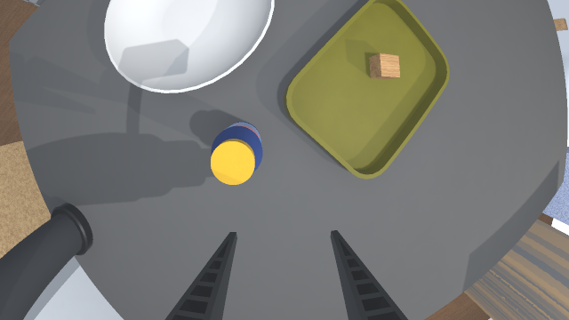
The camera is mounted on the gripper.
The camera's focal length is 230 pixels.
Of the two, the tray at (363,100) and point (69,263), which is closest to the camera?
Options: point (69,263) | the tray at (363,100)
the tray at (363,100)
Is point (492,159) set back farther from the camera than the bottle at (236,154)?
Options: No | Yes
Yes
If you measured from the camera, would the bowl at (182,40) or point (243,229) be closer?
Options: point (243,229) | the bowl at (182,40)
the bowl at (182,40)
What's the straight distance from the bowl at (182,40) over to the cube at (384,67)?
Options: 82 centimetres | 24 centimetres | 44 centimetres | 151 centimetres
24 centimetres
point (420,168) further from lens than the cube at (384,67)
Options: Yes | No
Yes
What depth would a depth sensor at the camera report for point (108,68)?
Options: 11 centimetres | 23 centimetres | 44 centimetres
23 centimetres
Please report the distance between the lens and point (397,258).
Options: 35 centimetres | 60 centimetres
35 centimetres
